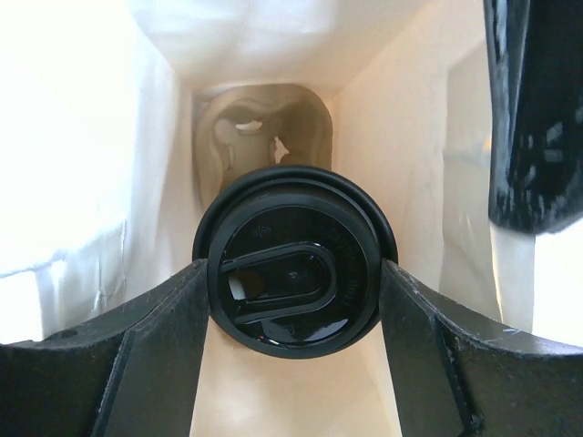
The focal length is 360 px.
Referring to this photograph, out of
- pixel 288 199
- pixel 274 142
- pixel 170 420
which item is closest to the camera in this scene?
pixel 170 420

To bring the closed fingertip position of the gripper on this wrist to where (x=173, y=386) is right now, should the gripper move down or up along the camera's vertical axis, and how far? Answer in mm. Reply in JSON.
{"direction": "down", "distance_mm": 26}

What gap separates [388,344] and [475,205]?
0.062 metres

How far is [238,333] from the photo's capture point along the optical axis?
0.146 m

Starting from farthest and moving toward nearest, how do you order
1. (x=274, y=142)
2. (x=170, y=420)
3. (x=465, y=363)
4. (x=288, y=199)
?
1. (x=274, y=142)
2. (x=288, y=199)
3. (x=170, y=420)
4. (x=465, y=363)

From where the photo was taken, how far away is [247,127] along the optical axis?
0.244 metres

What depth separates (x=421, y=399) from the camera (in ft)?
0.300

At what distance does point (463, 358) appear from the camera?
69mm

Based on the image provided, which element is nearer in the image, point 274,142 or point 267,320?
point 267,320

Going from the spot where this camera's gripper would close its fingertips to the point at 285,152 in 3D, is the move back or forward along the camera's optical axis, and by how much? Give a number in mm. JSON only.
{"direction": "forward", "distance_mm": 102}

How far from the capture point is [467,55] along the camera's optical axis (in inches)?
5.50

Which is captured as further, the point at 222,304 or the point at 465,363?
the point at 222,304

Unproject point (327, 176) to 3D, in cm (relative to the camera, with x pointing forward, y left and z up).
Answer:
(14.3, -1.1, 1.9)

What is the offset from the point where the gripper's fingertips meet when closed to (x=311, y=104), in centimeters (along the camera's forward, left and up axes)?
(9.2, -1.0, 9.9)

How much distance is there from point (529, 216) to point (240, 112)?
7.68 inches

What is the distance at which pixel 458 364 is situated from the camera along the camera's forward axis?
70 millimetres

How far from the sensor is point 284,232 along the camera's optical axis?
14.2cm

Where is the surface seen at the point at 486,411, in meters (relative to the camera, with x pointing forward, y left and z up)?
(0.063, -0.034, -0.034)

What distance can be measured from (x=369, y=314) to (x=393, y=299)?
26 millimetres

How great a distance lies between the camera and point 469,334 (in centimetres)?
7.2

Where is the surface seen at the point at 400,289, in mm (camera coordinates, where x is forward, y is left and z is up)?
(110, -31, -20)

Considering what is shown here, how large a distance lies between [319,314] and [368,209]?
4.6cm

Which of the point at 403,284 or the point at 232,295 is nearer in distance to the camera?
the point at 403,284

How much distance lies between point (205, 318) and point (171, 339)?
0.034 m

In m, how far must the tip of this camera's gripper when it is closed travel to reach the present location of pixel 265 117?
0.131

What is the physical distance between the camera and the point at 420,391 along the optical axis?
0.302 ft
